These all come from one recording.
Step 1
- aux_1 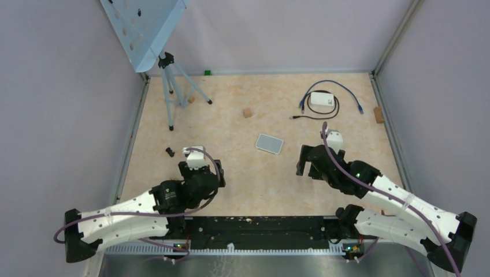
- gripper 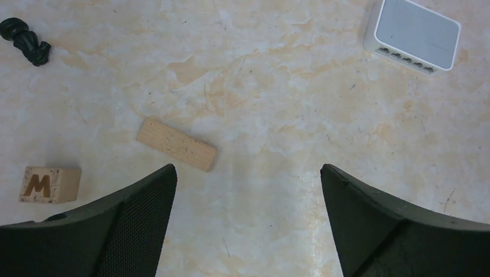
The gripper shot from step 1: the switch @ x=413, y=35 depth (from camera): 29 centimetres
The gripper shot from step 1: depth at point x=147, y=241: 11 centimetres
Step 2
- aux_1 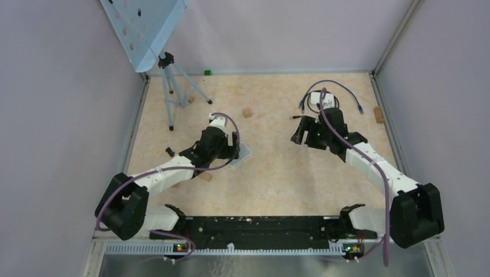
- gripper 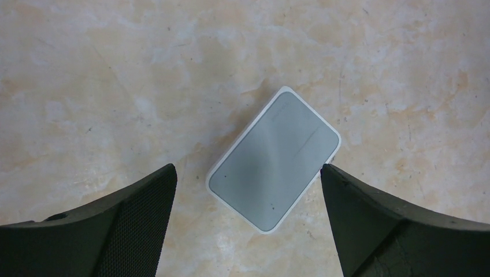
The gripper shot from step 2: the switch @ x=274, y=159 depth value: 20 centimetres
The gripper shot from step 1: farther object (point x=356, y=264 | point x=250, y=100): point x=250, y=100
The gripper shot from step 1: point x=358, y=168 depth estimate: 28 centimetres
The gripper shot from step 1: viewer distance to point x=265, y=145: 27 centimetres
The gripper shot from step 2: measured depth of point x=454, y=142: 25 centimetres
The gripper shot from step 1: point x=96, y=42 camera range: 26 centimetres
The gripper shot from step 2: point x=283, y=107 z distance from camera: 20 centimetres
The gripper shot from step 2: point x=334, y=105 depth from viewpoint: 23 centimetres
